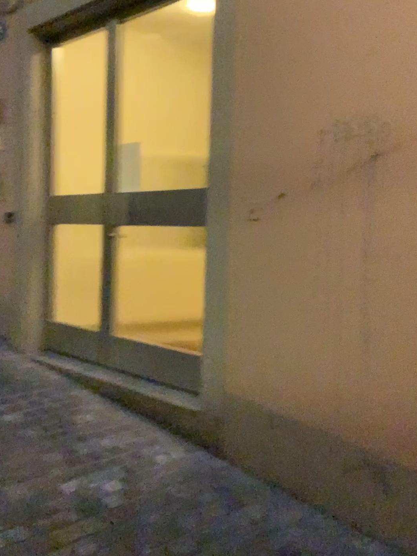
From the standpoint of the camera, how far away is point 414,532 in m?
2.31

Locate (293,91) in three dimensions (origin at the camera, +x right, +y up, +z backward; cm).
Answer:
(35, 78, -263)

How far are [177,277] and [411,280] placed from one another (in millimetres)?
1543

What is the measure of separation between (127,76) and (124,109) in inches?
7.9

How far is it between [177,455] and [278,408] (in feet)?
1.87

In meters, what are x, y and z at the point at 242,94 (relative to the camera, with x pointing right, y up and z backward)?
(0.15, 0.83, -2.82)

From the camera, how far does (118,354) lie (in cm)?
390

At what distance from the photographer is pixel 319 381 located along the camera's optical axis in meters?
2.57

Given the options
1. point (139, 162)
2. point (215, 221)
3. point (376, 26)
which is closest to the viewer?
point (376, 26)

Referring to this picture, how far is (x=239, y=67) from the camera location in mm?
2830

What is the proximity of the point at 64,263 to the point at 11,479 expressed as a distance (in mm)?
2311

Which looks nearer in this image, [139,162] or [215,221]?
[215,221]

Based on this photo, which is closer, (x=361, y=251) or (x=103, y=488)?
(x=361, y=251)

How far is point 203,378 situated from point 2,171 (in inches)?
92.0

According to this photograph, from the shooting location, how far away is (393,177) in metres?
2.32

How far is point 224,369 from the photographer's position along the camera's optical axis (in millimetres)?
2900

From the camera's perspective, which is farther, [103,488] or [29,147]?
[29,147]

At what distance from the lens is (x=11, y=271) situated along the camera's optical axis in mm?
4378

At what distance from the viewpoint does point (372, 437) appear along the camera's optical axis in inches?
92.9

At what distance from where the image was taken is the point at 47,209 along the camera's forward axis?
14.6 feet

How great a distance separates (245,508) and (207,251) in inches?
44.1

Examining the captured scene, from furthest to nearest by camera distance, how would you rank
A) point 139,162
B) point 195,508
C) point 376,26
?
point 139,162 > point 195,508 > point 376,26

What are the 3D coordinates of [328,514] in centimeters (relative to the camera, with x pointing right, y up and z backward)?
(47, -94, -252)
